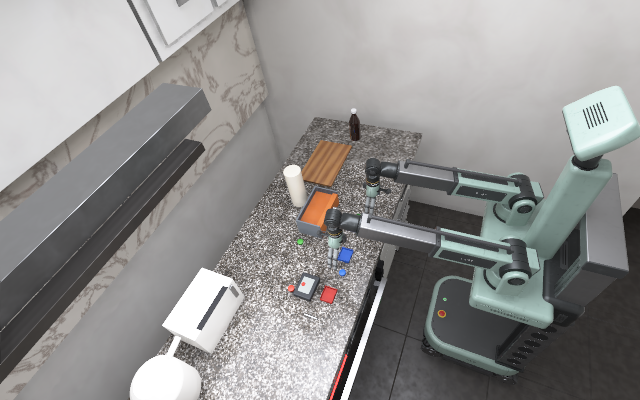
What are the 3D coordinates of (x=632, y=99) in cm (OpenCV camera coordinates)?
(158.9, -51.1, 175.3)

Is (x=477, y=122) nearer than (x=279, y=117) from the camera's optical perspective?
Yes

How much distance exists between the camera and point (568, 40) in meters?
1.674

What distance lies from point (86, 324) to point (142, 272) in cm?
37.5

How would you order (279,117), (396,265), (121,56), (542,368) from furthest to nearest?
(279,117) → (396,265) → (542,368) → (121,56)

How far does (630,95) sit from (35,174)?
9.014 ft

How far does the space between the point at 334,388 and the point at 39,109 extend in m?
1.544

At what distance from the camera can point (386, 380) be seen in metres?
2.136

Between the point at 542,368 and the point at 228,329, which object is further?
the point at 542,368

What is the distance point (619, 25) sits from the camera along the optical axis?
155.5 cm

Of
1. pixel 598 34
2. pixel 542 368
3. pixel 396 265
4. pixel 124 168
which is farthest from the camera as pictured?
pixel 396 265

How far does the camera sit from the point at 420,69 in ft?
6.830

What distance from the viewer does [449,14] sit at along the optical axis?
5.892 ft

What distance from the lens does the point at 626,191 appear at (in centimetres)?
214.1

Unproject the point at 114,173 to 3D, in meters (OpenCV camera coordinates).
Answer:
(-0.633, -0.082, 1.062)

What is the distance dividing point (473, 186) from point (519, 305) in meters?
0.479

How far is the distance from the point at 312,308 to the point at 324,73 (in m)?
1.592

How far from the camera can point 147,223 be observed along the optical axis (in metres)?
1.916

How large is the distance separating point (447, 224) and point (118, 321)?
2393 mm

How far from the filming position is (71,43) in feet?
3.811

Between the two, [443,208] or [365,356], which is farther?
[443,208]

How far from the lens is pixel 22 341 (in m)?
0.849

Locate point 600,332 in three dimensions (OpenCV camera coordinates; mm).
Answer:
(1748, 826, 2149)
